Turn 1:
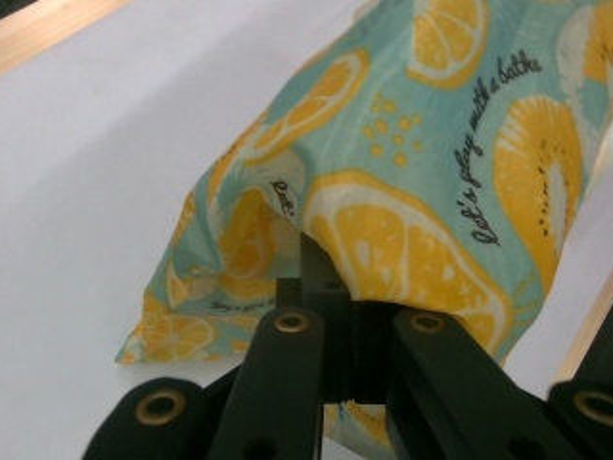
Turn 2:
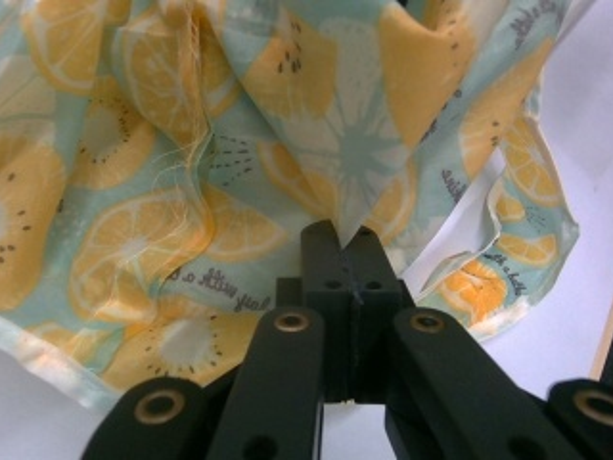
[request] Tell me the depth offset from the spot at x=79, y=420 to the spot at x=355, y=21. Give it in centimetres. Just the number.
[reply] -4.8
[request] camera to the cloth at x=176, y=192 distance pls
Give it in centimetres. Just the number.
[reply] 14.3
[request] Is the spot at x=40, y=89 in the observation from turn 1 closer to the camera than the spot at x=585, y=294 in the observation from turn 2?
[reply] no
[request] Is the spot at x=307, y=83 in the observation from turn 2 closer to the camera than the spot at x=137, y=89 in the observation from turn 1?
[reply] yes
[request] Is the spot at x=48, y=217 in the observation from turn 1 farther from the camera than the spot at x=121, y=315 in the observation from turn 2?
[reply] yes
